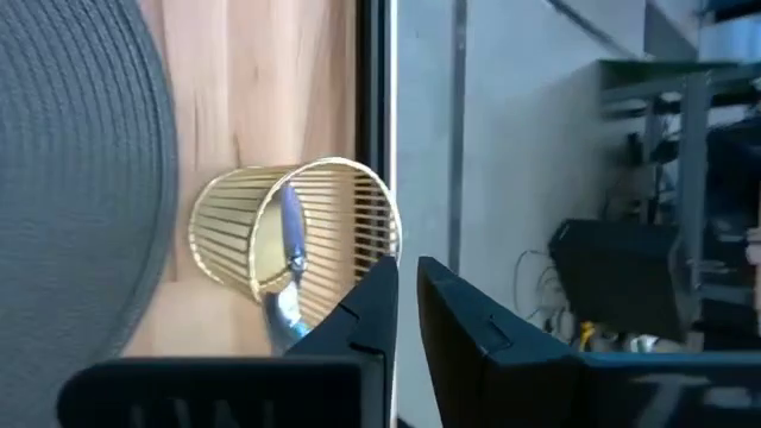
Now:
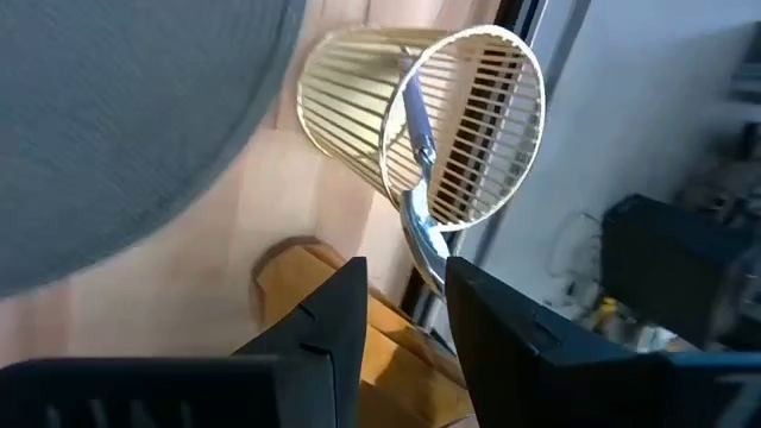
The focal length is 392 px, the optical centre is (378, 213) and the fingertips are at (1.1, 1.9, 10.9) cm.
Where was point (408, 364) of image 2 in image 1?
out of view
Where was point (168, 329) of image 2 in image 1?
out of view
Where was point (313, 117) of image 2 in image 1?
[209, 254]
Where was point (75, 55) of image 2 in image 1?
out of view
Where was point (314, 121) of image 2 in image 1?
[211, 258]
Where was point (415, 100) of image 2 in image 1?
[289, 219]
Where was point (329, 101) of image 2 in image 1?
[219, 237]
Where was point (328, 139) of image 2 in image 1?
[224, 272]
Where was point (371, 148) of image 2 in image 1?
[243, 268]
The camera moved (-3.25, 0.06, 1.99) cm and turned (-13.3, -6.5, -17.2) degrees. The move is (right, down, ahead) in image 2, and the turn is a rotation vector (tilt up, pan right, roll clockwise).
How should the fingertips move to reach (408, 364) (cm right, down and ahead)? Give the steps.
Match in image 1: out of view, so can't triangulate
Estimated depth ≈ 16.5 cm
Right of the camera = (x - centre x) × depth / focal length = (408 - 378) × 16.5 / 392 = 1.3 cm
Down from the camera = (y - centre y) × depth / focal length = (364 - 213) × 16.5 / 392 = 6.4 cm
From the fingertips = (right, down, depth) - fingertips = (1.3, 6.4, 16.5) - (1.1, 1.9, 10.9) = (0.2, 4.5, 5.6) cm
Would closing now pinch that exact spot? no
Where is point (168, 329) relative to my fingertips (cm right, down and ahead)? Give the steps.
Match in image 1: out of view, so can't triangulate
Estimated depth ≈ 23.2 cm
Right of the camera ≈ -12.6 cm
Down from the camera ≈ 6.9 cm
From the fingertips = (right, down, depth) - fingertips = (-12.6, 6.9, 23.2) - (1.1, 1.9, 10.9) = (-13.7, 5.0, 12.3) cm
Would closing now pinch that exact spot? no
